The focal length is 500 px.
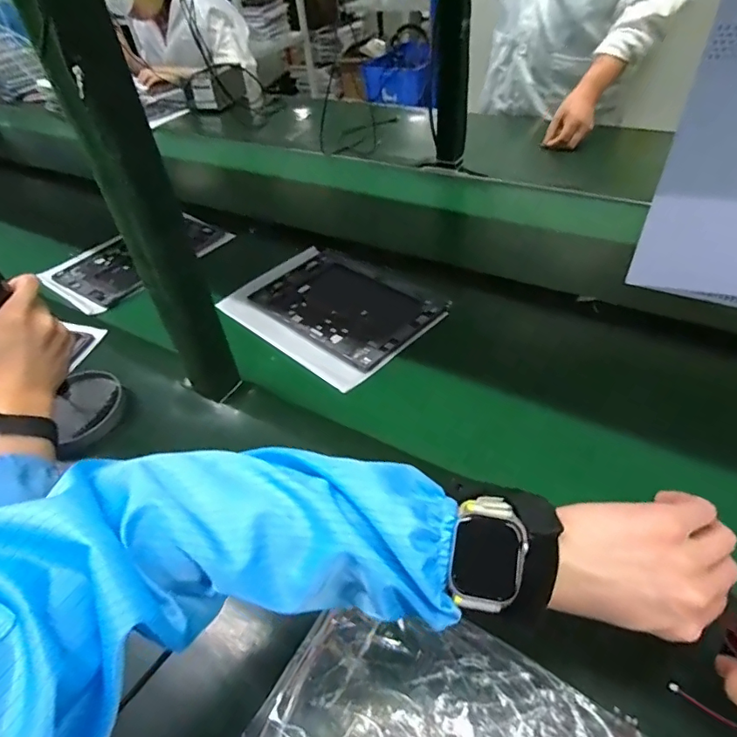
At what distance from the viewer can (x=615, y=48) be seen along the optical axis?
1.039 metres

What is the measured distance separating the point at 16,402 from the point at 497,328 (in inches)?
22.27

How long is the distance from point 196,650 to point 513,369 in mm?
477

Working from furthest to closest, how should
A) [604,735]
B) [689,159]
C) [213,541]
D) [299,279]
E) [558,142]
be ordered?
[558,142], [299,279], [689,159], [604,735], [213,541]

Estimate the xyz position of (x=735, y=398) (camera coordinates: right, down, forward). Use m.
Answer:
(0.432, 0.035, 0.591)

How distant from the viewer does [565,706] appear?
0.364m

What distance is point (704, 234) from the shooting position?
0.498 metres

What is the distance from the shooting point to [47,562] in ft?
0.766

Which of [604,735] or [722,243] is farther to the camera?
[722,243]

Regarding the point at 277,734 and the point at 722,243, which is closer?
the point at 277,734

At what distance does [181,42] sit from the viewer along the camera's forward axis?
2.102m

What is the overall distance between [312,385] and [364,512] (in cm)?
38.2

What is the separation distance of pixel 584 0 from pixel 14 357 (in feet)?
4.192

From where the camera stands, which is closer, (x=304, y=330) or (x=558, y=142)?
(x=304, y=330)

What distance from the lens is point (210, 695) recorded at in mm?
425

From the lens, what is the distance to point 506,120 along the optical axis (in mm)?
1319

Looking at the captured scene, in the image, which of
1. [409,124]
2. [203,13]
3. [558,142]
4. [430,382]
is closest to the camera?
[430,382]

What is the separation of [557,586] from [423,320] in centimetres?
44.7

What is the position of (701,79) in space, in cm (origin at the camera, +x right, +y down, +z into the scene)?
(30.6, -26.5, 46.1)

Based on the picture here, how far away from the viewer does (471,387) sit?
65.9cm

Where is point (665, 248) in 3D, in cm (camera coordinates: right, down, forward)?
(30.9, -12.5, 52.2)

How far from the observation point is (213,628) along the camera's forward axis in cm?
41.7
